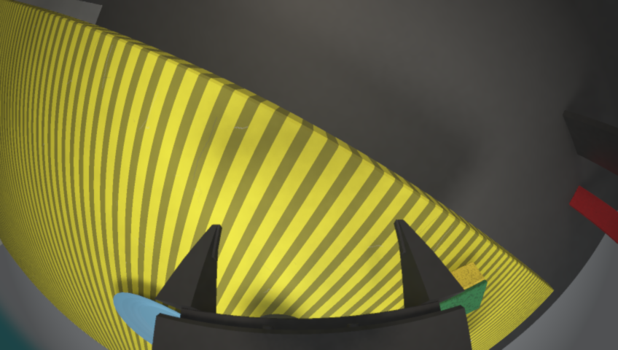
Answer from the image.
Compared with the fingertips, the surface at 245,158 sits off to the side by 1.8 in to the left.
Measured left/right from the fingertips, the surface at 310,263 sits 0.1 in to the right.
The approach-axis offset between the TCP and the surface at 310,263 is 0.6 in.
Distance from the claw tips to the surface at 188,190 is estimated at 4.8 in.
